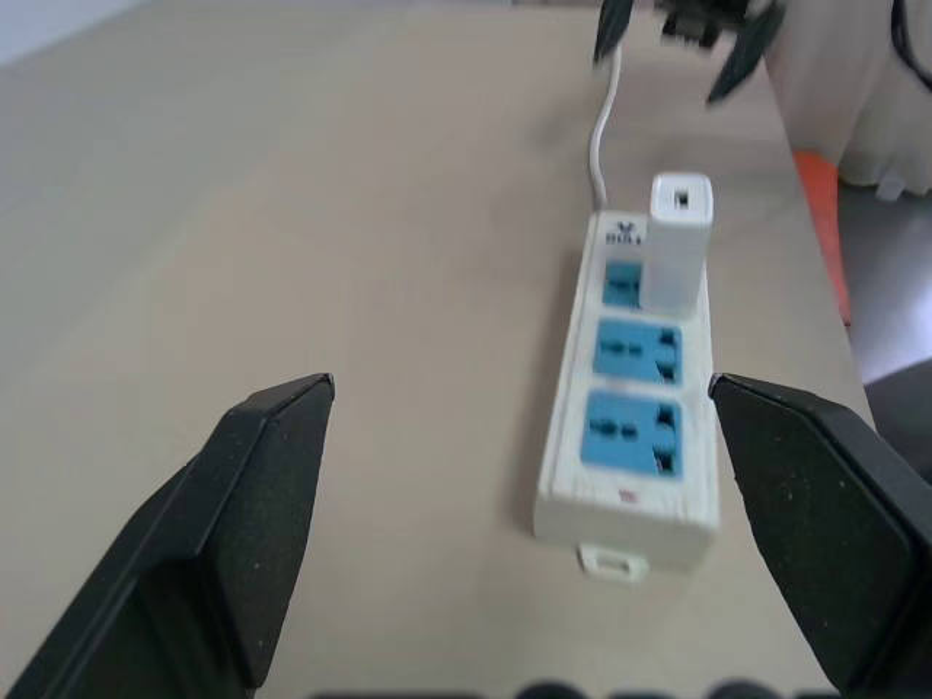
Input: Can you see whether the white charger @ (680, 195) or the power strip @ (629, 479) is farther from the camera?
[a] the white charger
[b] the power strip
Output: [a] the white charger
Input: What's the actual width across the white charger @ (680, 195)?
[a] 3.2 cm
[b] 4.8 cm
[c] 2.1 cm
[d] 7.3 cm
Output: [c] 2.1 cm
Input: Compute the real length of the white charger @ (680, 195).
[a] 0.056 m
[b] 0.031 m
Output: [a] 0.056 m
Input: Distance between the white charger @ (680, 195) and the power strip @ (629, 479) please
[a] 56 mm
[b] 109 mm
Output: [b] 109 mm
